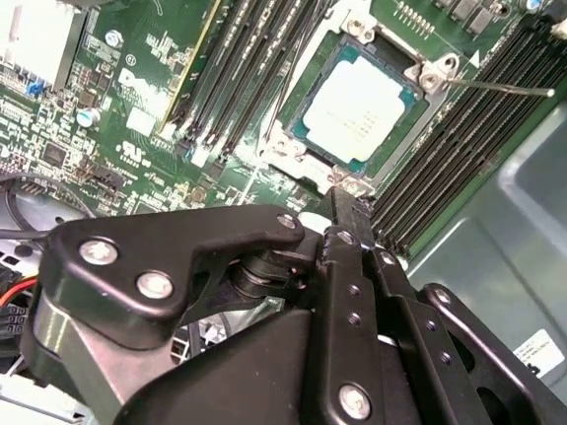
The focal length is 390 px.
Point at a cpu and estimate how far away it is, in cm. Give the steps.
Location: (360, 104)
Opposite edges: (326, 150), (382, 72)
Size in pixels = sqrt((382 - 326)^2 + (150 - 72)^2) = 96 px
Real size: about 4.8 cm
Depth = focal length * real size / size in pixels = 390 * 4.8 / 96 = 19.5 cm
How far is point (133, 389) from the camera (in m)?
0.06
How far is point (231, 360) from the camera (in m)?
0.07
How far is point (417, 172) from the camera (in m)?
0.23
